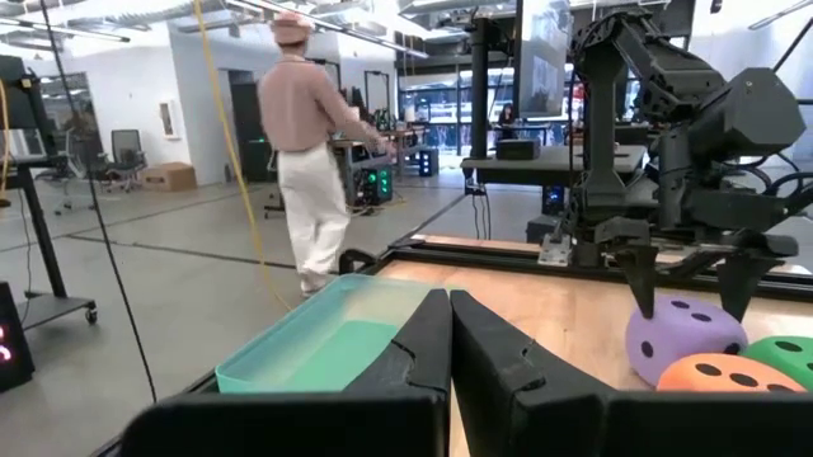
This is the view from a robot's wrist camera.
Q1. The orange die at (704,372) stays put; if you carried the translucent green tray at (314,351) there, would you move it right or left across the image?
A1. Right.

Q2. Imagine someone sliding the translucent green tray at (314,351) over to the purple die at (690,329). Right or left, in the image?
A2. Right.

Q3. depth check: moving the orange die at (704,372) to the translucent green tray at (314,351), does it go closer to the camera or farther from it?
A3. Farther.

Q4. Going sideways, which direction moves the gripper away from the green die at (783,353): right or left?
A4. Left.

